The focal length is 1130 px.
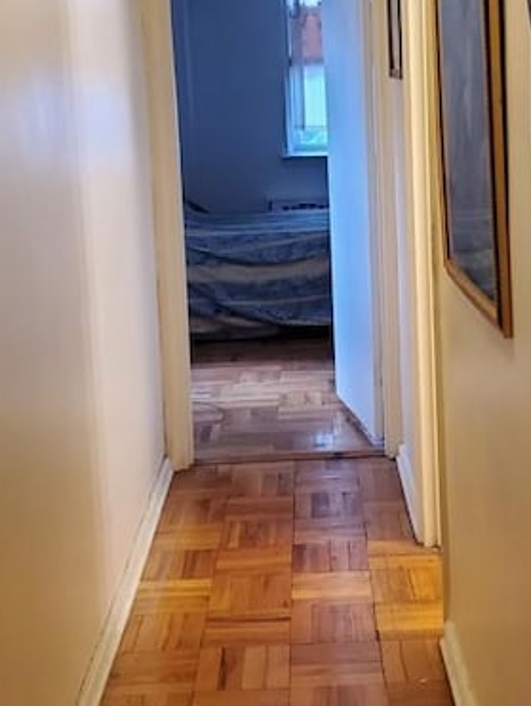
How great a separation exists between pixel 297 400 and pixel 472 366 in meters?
2.67

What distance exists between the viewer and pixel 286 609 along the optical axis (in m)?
2.94

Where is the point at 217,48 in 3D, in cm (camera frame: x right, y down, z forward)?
(-29, -185, 675)

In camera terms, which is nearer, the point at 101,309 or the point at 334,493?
the point at 101,309

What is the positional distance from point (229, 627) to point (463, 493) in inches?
33.7

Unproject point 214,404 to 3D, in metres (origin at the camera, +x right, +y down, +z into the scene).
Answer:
(-0.20, 0.20, 4.70)

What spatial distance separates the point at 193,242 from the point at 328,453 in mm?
1982

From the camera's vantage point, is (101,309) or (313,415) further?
(313,415)

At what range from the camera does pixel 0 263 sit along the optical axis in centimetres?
187

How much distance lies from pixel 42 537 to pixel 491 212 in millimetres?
1052

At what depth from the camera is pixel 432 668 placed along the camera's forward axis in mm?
2607

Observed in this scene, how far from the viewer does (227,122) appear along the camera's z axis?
22.4ft

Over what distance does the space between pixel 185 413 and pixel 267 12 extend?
359 cm

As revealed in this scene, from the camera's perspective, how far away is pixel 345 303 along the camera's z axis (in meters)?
4.29

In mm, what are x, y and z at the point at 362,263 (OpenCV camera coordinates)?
(344, -318, 3983)

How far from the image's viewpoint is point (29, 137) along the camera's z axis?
6.82 feet

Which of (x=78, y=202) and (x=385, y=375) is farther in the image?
(x=385, y=375)

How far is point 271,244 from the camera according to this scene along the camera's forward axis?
5.64 meters

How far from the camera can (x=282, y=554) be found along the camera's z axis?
3256mm

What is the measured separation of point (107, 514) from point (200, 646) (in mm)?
381

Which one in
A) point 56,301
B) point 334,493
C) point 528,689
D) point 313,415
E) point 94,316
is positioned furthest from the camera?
point 313,415

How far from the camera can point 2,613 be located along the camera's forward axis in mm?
1890

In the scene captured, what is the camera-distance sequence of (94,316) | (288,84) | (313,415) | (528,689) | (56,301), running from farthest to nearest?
(288,84) → (313,415) → (94,316) → (56,301) → (528,689)
